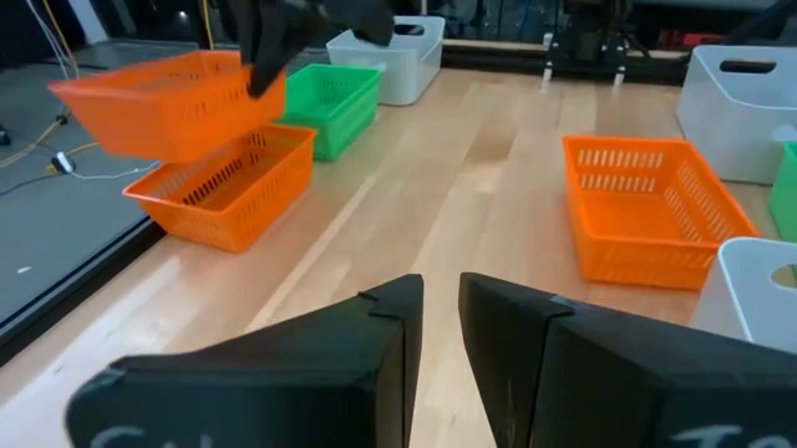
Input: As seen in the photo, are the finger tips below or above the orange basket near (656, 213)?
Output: below
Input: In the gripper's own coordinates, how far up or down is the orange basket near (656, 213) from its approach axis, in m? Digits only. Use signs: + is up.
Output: -0.068
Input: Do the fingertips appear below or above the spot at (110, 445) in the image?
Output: above
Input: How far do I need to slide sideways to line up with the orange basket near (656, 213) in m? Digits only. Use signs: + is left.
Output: -0.244
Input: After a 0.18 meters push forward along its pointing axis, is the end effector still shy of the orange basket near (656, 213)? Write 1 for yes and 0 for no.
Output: 1
